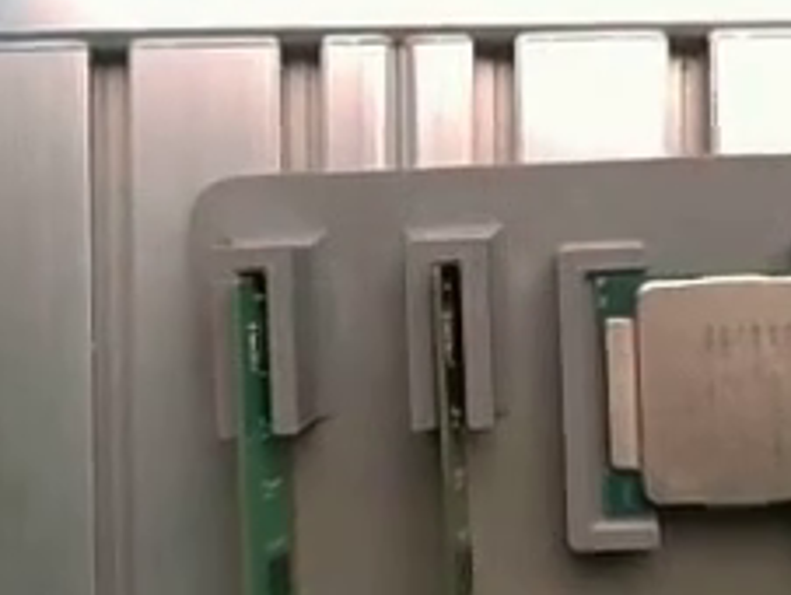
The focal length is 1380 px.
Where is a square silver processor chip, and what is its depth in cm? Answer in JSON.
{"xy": [736, 351], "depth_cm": 26.0}
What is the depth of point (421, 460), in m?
0.276
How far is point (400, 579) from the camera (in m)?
0.276
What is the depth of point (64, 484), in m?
0.286
